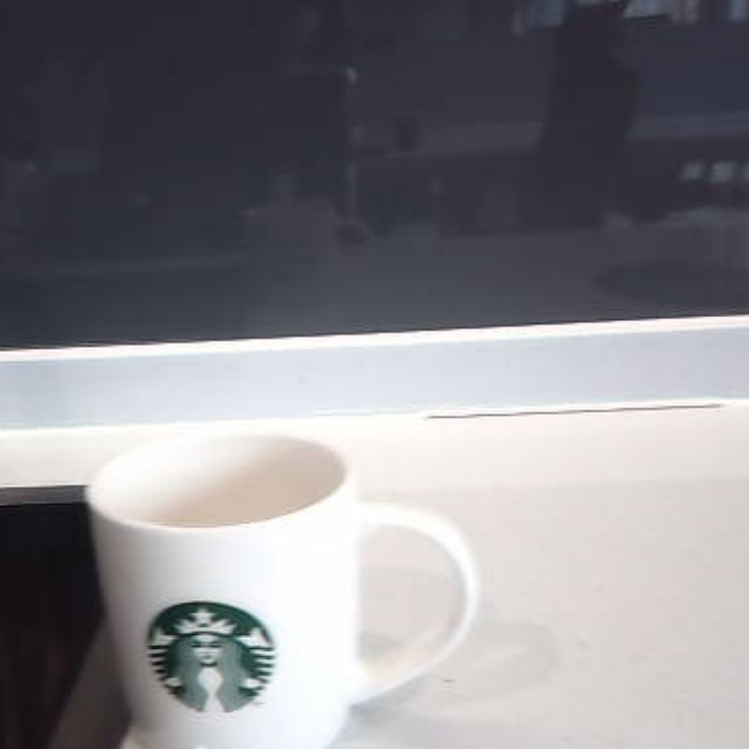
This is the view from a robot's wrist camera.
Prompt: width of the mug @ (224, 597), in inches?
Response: 4.6 inches

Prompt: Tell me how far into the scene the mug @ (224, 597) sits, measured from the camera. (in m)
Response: 0.269 metres

